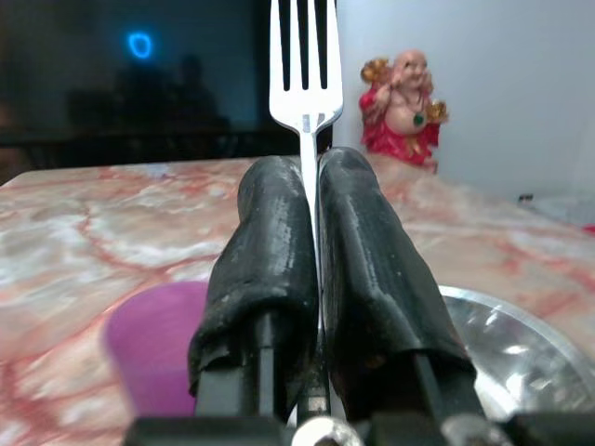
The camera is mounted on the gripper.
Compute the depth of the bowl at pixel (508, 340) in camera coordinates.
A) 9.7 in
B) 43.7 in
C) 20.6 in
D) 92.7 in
A) 9.7 in
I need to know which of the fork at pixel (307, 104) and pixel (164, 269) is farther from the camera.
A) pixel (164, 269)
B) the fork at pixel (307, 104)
A) pixel (164, 269)
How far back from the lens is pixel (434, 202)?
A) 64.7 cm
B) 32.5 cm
A) 64.7 cm
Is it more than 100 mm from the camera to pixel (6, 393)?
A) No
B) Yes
B) Yes
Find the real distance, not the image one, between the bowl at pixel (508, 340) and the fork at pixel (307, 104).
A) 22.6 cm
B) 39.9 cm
A) 22.6 cm
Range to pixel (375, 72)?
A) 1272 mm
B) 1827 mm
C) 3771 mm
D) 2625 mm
A) 1272 mm
